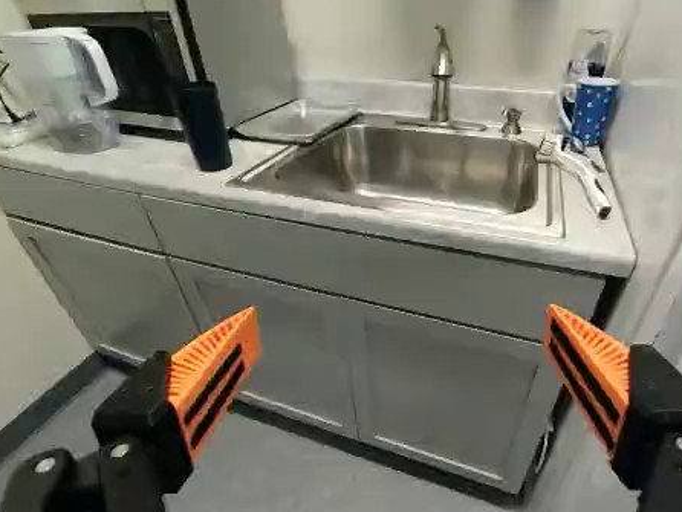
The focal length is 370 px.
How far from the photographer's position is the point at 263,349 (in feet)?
3.398

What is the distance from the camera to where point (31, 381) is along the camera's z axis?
140.6 centimetres

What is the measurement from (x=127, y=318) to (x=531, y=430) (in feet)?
3.984

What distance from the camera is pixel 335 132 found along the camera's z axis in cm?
101.5

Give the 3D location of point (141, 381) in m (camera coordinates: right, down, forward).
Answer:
(-0.064, 0.041, 0.134)

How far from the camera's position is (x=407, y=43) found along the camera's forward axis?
3.307ft

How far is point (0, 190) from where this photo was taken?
1144mm

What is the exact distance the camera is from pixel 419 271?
2.099 ft

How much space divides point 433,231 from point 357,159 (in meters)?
0.575

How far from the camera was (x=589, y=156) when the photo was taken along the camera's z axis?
740 mm

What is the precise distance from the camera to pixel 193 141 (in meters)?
0.801

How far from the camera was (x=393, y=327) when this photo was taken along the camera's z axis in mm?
759

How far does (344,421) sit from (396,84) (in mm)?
1002

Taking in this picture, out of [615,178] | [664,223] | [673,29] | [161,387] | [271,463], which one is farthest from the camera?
[271,463]

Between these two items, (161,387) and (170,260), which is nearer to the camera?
(161,387)

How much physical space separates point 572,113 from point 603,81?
3.61 inches

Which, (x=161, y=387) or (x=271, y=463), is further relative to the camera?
(x=271, y=463)

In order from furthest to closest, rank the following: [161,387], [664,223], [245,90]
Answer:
[245,90]
[664,223]
[161,387]

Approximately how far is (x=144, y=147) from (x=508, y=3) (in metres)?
1.000

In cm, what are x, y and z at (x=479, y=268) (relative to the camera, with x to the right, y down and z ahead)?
(22.9, 2.1, 57.9)

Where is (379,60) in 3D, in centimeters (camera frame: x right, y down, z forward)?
(11.9, -59.3, 107.1)

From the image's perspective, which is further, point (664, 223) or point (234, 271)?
point (234, 271)

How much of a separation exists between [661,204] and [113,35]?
3.795 ft
